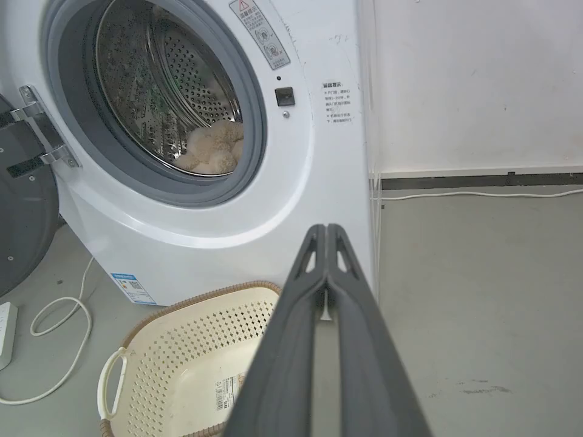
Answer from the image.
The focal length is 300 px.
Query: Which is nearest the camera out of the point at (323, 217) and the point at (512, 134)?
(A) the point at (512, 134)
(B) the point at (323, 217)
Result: B
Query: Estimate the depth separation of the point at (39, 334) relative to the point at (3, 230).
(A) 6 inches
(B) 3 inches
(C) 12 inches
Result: C
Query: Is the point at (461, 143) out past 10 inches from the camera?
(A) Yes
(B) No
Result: A
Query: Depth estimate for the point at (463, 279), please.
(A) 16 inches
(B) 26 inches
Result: B
